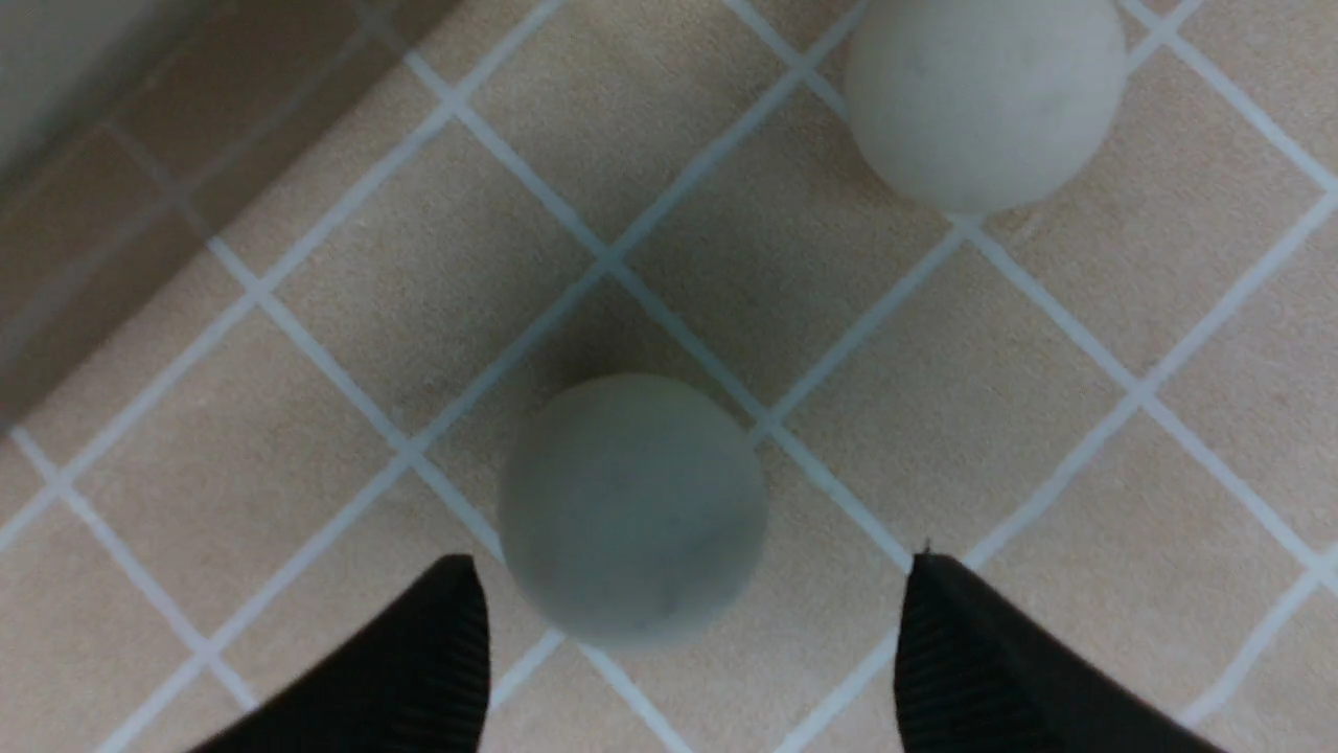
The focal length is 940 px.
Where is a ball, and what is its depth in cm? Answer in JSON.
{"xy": [633, 489], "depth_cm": 12.1}
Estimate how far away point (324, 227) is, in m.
0.163
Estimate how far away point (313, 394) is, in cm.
16.1
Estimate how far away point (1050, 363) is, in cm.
15.7
